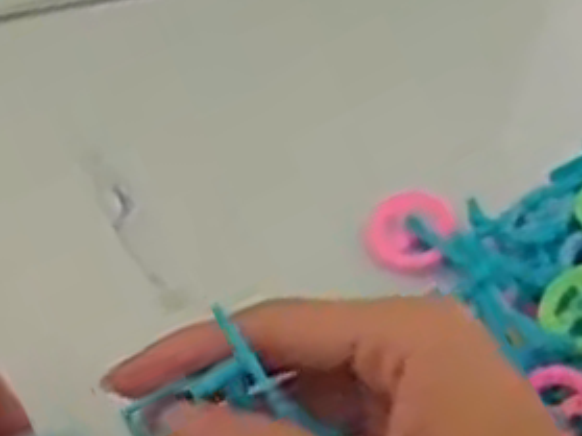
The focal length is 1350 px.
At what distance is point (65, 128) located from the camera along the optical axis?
49.6cm

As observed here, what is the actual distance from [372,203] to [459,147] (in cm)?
4.5

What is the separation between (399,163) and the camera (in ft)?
1.61

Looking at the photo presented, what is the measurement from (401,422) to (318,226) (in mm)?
165

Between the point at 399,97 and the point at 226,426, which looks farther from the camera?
the point at 399,97

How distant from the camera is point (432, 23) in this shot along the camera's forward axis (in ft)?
1.74

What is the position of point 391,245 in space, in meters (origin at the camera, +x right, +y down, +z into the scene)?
(0.034, 0.009, 0.467)

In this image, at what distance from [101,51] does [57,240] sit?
0.282 ft

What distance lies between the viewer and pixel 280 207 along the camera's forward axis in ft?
1.59

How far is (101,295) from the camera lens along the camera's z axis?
0.46 metres

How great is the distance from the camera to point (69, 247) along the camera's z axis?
46.8 cm

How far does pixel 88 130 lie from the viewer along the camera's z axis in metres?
0.49

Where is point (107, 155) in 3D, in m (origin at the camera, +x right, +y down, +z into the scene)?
(-0.067, -0.023, 0.490)

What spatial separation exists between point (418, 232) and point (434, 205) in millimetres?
14

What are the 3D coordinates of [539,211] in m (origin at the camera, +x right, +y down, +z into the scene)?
(0.084, -0.002, 0.467)

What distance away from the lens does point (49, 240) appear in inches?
18.48

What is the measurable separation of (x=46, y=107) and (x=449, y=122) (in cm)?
15.1

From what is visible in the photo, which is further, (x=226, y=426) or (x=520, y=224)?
(x=520, y=224)

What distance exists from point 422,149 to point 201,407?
0.19 metres

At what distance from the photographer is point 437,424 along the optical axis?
317 millimetres
